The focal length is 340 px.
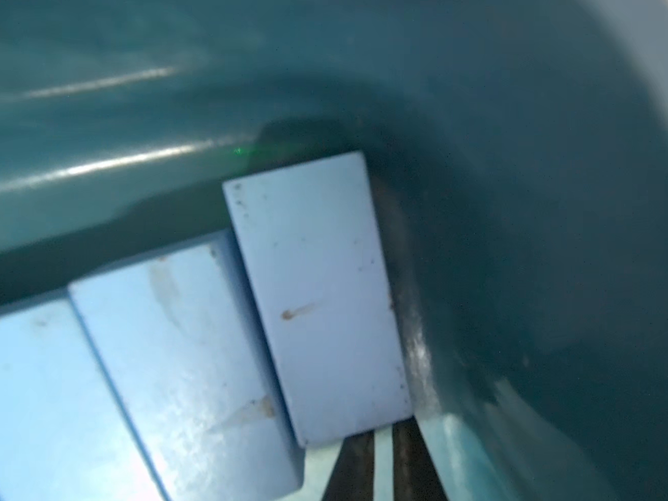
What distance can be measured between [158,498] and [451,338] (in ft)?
0.253

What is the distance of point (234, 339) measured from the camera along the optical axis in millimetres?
77

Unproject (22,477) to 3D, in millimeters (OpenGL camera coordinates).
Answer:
(-62, -43, -82)

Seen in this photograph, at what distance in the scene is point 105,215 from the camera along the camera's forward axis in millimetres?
84

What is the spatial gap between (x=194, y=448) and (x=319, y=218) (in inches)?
2.18

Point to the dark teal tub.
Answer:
(533, 205)

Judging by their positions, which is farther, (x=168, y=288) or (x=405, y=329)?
(x=405, y=329)

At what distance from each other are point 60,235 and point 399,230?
0.077m

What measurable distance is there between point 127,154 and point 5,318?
3.6 centimetres

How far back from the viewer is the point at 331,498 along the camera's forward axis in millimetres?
68

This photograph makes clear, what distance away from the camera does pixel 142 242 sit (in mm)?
86

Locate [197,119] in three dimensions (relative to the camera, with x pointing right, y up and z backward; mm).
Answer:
(-29, 27, -80)

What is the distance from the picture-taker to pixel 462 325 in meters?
0.089

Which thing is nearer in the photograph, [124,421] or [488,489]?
[124,421]

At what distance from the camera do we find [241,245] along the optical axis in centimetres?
7.2

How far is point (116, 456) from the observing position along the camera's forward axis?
0.082 m

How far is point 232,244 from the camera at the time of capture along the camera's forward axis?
0.247 feet
